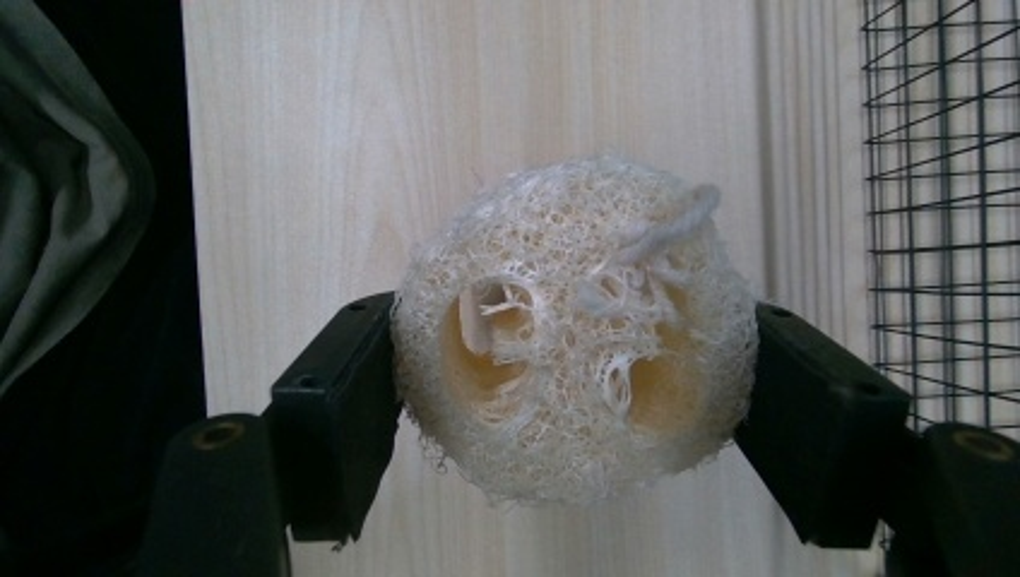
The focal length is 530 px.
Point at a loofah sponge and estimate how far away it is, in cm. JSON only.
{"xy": [576, 332], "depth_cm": 7.2}
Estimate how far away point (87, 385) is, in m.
0.294
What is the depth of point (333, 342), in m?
0.077
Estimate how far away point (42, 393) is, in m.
0.291
